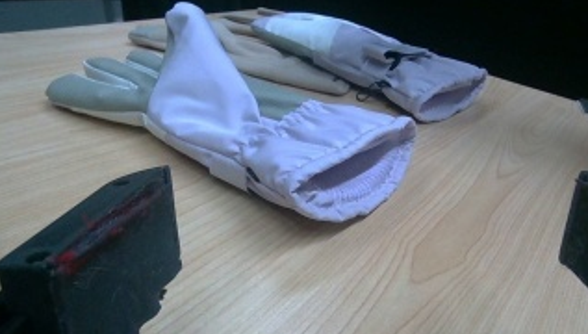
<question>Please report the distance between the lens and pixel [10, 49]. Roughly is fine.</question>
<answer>Somewhere near 40 centimeters.</answer>
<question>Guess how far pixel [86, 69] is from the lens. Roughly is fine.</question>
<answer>32 centimeters or so.</answer>
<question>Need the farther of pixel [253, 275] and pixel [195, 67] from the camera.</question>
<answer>The more distant is pixel [195, 67].</answer>
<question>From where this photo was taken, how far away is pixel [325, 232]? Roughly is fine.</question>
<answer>Maybe 20 centimeters.</answer>
